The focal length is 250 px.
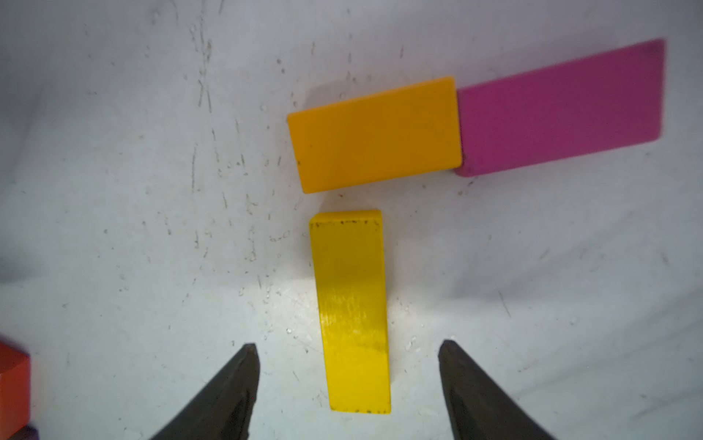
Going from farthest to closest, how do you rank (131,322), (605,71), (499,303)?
(131,322) → (499,303) → (605,71)

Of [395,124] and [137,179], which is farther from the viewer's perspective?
[137,179]

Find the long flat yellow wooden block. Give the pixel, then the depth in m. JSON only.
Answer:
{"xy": [351, 311], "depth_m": 0.107}

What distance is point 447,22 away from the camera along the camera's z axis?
0.092 meters

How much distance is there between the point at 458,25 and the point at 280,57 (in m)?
0.070

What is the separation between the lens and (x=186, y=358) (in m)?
0.144

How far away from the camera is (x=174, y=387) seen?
0.494ft

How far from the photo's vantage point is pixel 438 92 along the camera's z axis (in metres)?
0.084

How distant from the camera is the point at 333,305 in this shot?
0.108m

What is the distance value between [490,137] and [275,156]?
0.086m

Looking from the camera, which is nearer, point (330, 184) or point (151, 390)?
point (330, 184)

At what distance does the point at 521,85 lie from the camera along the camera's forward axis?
81 mm

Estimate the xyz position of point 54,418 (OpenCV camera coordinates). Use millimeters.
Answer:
(-204, 132, 172)

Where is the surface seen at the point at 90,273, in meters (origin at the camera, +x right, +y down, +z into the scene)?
(-0.145, 0.031, 0.139)

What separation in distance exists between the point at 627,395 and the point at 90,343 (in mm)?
292

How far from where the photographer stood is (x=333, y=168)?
0.094m

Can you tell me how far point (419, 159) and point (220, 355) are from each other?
145 mm

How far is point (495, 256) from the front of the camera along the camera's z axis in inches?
4.30

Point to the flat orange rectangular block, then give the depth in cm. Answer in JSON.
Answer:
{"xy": [375, 135], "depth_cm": 9.0}

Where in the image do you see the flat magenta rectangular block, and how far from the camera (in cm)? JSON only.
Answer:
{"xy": [558, 108], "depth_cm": 8.1}
